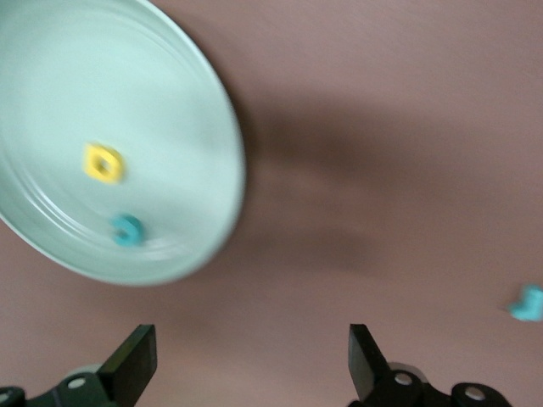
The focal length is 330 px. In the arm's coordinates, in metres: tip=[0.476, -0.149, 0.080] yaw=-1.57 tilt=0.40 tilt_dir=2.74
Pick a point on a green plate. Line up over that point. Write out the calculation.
Green plate: at (98, 72)
Spot straight below the gripper: (279, 239)
Gap right in the image: about -0.114 m
Gap up in the image: about 0.115 m
Image right, in the arm's axes = (cos(yaw), sin(yaw)) = (cos(-1.57), sin(-1.57)) = (0.001, -1.000)
Image up, in the arm's axes = (-sin(yaw), cos(yaw)) = (1.000, 0.001)
Move = gap right * image right + gap up * image up = -0.114 * (0.001, -1.000) + 0.115 * (1.000, 0.001) = (0.115, 0.114) m
Goal = tip + move = (0.476, -0.149) + (0.115, 0.114) = (0.591, -0.035) m
Distance to move = sqrt(0.115^2 + 0.114^2) = 0.162 m
Lined up before the move (within 0.02 m)? 0.162 >= 0.02, so no
